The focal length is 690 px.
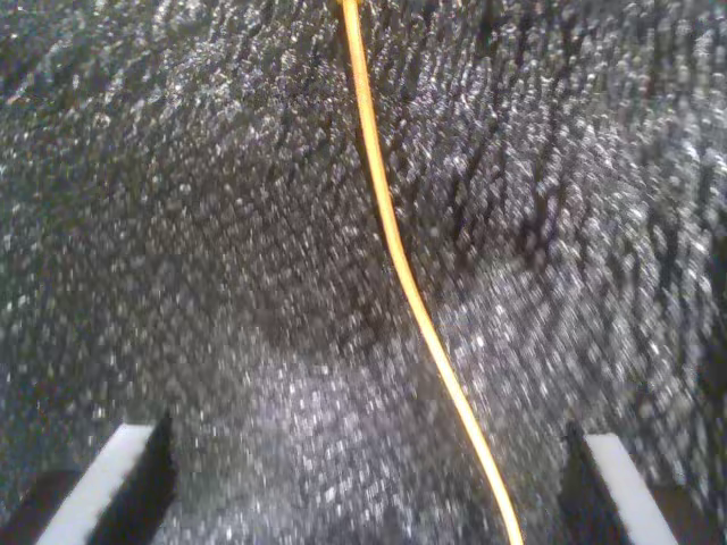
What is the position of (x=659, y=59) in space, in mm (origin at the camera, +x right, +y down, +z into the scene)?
(131, -96, 317)

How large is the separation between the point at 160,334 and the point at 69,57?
0.130 metres

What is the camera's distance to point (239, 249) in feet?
1.056

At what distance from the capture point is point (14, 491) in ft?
1.075

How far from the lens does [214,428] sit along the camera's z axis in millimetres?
331

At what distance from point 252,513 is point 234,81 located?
0.671ft

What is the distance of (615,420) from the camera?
1.121 feet

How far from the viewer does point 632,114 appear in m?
0.321

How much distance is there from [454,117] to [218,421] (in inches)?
7.13

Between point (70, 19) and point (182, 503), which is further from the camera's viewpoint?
point (182, 503)

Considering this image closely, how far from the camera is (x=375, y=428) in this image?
33.7cm

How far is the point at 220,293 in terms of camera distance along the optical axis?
32.4 cm

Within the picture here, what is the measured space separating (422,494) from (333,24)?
22.6cm

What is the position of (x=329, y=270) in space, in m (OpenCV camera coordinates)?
(-0.020, 0.001, 0.326)

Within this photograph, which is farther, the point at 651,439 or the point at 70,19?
the point at 651,439

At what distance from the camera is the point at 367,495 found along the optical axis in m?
0.340

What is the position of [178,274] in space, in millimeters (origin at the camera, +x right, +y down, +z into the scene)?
(-89, 2, 321)

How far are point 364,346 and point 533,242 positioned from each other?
0.095 meters

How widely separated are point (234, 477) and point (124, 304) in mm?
98

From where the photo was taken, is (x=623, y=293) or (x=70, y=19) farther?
(x=623, y=293)

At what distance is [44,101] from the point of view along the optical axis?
0.309 metres
